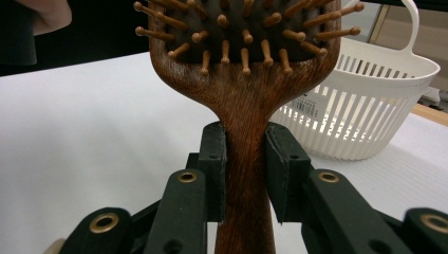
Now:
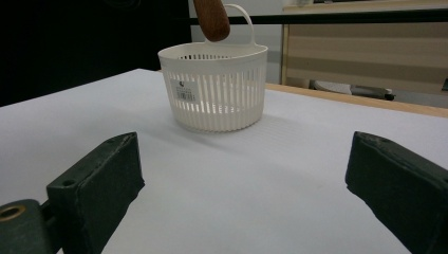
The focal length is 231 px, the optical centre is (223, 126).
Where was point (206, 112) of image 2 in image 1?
[325, 133]
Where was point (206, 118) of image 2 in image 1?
[322, 139]
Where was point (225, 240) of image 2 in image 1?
out of view
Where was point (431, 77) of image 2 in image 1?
out of view
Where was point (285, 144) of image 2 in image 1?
[429, 204]
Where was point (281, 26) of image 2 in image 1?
[379, 6]
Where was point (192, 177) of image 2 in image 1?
hidden
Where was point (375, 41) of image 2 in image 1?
out of view
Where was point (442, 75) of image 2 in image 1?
out of view
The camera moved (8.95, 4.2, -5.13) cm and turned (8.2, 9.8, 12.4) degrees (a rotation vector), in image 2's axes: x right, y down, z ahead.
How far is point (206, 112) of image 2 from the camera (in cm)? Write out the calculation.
Match in image 1: (325, 133)
Lens distortion: small
Corrected for the turn = (325, 133) rotated by (-8.2, -9.8, -12.4) degrees = (284, 148)
Parallax in x = 284 - 206 = 78 px
Pixels from centre = 284 - 223 = 61 px
Depth = (focal length · move right - pixels from centre · move ahead) / parallax = (231 · 8.95 - 61 · (-5.13)) / 78 = (2067.45 - (-312.93)) / 78 = 2380.38 / 78 = 30.5 cm
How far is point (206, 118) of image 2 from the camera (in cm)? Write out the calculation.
Match in image 1: (322, 139)
Lens distortion: small
Corrected for the turn = (322, 139) rotated by (-8.2, -9.8, -12.4) degrees = (283, 154)
Parallax in x = 283 - 206 = 77 px
Pixels from centre = 283 - 223 = 60 px
Depth = (focal length · move right - pixels from centre · move ahead) / parallax = (231 · 8.95 - 60 · (-5.13)) / 77 = (2067.45 - (-307.8)) / 77 = 2375.25 / 77 = 30.8 cm
